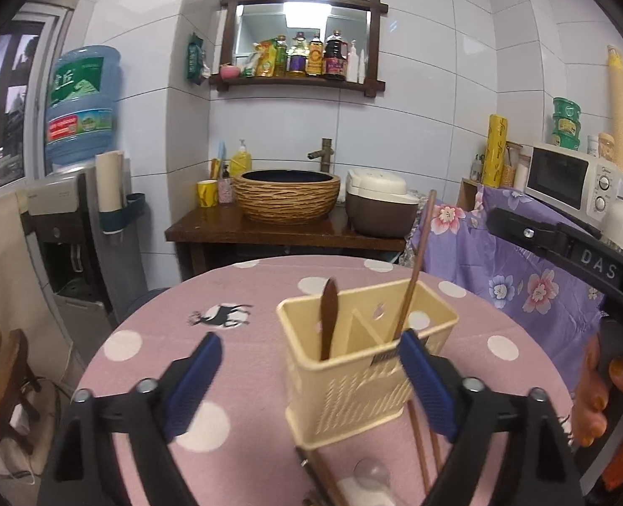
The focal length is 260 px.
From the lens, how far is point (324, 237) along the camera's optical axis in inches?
30.37

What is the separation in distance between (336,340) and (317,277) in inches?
12.29

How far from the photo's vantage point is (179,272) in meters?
0.883

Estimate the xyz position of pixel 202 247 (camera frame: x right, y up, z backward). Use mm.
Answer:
(-362, 21, -798)

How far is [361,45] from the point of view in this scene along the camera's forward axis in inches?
34.69

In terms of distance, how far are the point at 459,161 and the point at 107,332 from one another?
67.65 inches

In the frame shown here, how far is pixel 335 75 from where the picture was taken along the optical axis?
85.8cm

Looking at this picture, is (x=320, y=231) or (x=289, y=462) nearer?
(x=289, y=462)

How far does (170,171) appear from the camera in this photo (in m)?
0.752

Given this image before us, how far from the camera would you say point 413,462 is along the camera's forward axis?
0.620 ft

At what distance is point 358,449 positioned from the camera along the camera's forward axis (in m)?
0.211

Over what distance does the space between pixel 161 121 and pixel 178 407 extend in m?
0.879

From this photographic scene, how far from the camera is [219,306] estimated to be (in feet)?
1.393

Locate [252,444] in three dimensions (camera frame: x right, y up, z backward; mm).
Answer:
(-63, -200, -210)

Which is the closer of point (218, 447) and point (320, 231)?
point (218, 447)

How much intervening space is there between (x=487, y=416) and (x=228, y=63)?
1297mm

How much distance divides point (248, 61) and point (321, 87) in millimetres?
344

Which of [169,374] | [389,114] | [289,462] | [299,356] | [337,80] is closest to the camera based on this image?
[169,374]

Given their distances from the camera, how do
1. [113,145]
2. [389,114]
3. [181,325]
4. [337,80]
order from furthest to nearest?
[389,114]
[337,80]
[113,145]
[181,325]

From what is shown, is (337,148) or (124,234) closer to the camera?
(124,234)

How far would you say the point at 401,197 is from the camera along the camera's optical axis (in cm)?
70.8

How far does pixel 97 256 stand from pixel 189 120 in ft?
1.960

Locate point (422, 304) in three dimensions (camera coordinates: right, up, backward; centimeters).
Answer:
(10.7, -4.9, -22.8)
